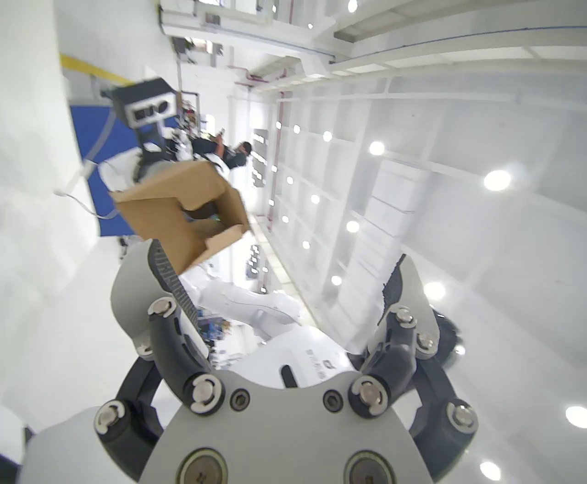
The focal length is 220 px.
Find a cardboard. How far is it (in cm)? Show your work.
Pixel: (152, 207)
Endpoints: (140, 236), (231, 186)
Apparent size = √((231 - 140)² + (236 - 186)²) = 104 px
Actual size ≈ 8.6 cm
Depth = focal length × actual size / apparent size = 220 × 8.6 / 104 = 18.2 cm
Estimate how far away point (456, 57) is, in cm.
271.7
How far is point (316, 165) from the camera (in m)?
6.15
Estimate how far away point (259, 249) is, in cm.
780.5
